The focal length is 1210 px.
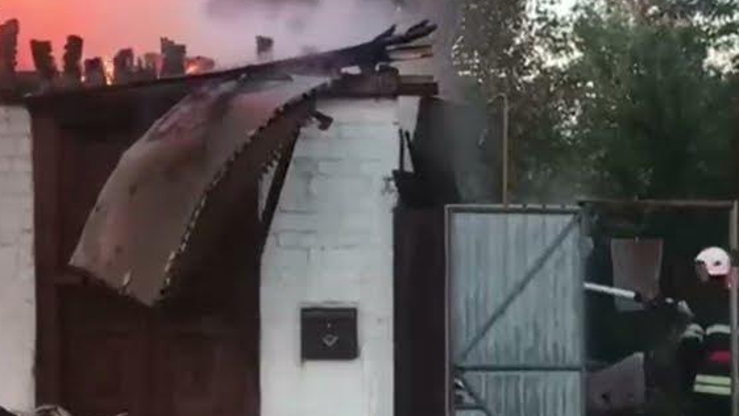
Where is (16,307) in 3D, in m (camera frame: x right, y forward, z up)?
(-2.15, 7.20, -0.61)

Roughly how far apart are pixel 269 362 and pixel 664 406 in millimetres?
3316

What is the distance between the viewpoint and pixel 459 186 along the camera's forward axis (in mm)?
8847

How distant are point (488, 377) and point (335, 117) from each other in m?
1.87

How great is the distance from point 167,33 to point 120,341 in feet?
7.59

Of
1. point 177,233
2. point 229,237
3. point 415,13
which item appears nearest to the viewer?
point 177,233

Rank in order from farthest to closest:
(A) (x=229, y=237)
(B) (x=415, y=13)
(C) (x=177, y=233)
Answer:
(B) (x=415, y=13) → (A) (x=229, y=237) → (C) (x=177, y=233)

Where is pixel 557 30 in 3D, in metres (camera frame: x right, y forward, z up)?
(1.63, 10.77, 1.56)

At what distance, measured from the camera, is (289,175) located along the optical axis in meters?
7.44

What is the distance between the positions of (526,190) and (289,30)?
2.41m

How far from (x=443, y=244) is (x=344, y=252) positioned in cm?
62

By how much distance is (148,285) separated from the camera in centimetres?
618

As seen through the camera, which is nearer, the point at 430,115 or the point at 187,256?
the point at 187,256

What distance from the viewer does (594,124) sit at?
10427mm

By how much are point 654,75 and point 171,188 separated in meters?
5.55

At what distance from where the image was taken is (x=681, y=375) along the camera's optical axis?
891 centimetres

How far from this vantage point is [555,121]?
10428mm

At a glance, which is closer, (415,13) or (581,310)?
(581,310)

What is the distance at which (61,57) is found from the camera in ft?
23.9

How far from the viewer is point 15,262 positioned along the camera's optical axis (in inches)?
284

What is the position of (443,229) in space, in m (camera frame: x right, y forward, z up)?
(0.45, 7.62, -0.13)

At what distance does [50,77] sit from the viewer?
7.13 metres

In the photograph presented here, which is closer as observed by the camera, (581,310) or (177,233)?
(177,233)
